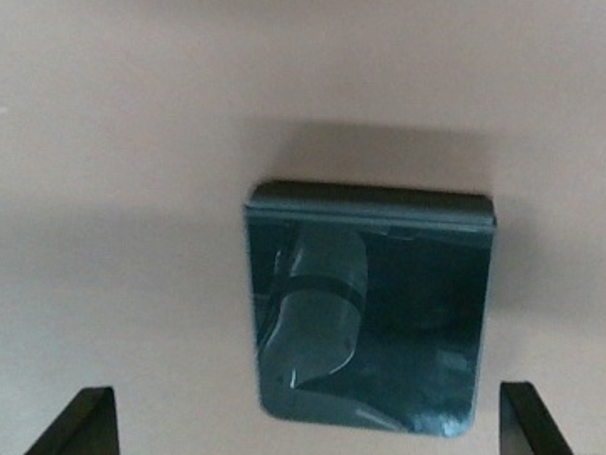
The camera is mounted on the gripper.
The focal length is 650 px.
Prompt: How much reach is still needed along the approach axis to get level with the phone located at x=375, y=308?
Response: 3.0 cm

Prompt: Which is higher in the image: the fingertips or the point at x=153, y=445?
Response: the fingertips

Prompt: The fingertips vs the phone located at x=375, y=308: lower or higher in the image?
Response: lower

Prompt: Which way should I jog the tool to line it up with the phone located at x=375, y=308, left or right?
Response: right

